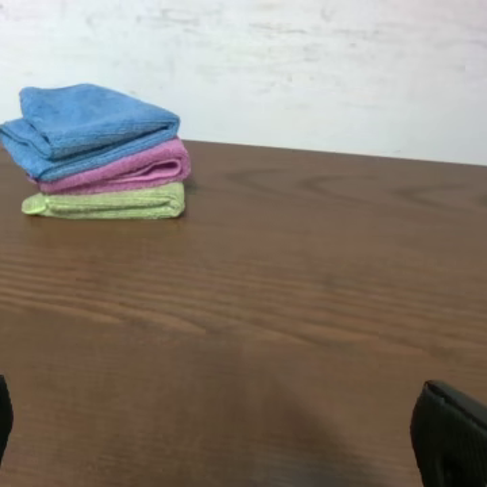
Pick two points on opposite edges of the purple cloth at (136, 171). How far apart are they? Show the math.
True size ≈ 12.5 cm
Edge pixels: (67, 194), (188, 155)
Size in pixels = √((188 − 67)² + (194 − 155)²) = 127 px
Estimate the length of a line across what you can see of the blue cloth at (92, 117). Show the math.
True size ≈ 14.7 cm
Edge pixels: (4, 144), (146, 102)
Size in pixels = √((146 − 4)² + (144 − 102)²) = 148 px
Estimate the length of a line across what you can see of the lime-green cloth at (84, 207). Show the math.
True size ≈ 15.5 cm
Edge pixels: (25, 212), (182, 199)
Size in pixels = √((182 − 25)² + (212 − 199)²) = 158 px
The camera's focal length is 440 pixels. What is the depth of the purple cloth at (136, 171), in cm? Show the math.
Depth = focal length × true size / size in pixels = 440 × 12.5 / 127 = 43.3 cm
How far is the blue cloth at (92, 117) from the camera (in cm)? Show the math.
Depth = focal length × true size / size in pixels = 440 × 14.7 / 148 = 43.7 cm
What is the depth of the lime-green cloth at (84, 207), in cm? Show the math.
Depth = focal length × true size / size in pixels = 440 × 15.5 / 158 = 43.2 cm
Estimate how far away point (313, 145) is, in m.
0.63
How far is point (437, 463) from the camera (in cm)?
8.5
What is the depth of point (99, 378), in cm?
28.6
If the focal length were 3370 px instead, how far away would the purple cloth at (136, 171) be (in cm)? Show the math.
Depth = focal length × true size / size in pixels = 3370 × 12.5 / 127 = 331.7 cm
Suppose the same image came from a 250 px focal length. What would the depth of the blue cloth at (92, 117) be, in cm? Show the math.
Depth = focal length × true size / size in pixels = 250 × 14.7 / 148 = 24.8 cm
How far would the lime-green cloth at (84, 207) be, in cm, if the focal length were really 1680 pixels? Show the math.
Depth = focal length × true size / size in pixels = 1680 × 15.5 / 158 = 164.8 cm
